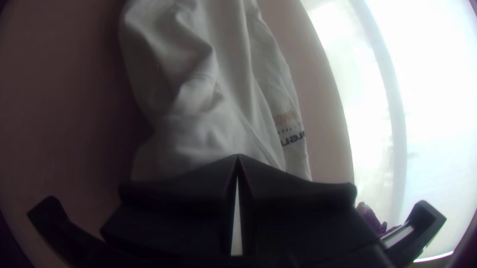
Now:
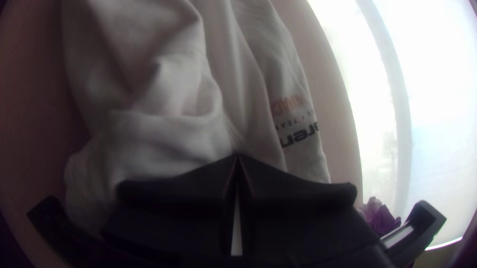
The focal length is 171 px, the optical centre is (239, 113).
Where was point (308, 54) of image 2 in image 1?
[304, 77]
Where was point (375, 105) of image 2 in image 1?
[370, 120]
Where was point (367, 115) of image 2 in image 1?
[363, 129]
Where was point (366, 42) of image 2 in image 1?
[364, 61]
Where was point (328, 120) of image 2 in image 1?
[317, 131]
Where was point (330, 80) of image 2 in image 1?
[323, 98]
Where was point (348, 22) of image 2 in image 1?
[348, 42]
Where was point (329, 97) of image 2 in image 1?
[321, 112]
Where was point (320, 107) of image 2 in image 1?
[310, 121]
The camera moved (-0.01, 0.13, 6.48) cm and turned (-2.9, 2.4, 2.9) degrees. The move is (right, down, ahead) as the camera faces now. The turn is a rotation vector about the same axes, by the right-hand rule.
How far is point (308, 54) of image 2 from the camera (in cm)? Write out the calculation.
Match in image 1: (304, 77)
Lens distortion: too large to triangulate
Estimated depth ≈ 22.9 cm
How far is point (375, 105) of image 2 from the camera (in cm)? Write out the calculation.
Match in image 1: (370, 120)
Lens distortion: too large to triangulate
Estimated depth ≈ 41.1 cm
